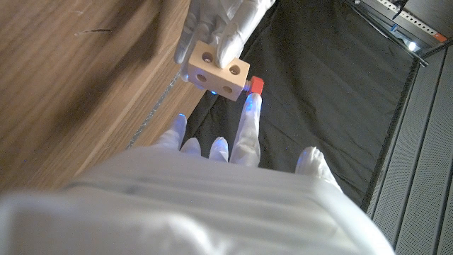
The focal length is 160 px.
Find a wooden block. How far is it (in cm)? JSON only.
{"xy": [222, 81], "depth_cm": 15.8}
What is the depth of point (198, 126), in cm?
62.0
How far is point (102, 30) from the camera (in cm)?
17.5
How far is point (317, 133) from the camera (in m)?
0.690
